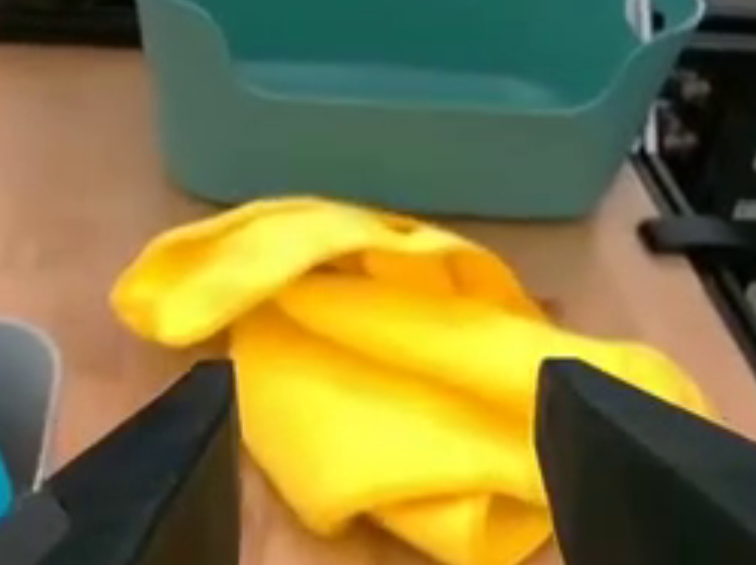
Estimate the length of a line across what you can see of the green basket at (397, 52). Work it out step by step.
Physical span ≈ 24.5 cm
Edges: (145, 35), (673, 63)
Span in the image = √((673 - 145)² + (63 - 35)²) = 529 px
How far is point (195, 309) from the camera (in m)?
0.389
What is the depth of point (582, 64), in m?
0.588
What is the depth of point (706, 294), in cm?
48.2
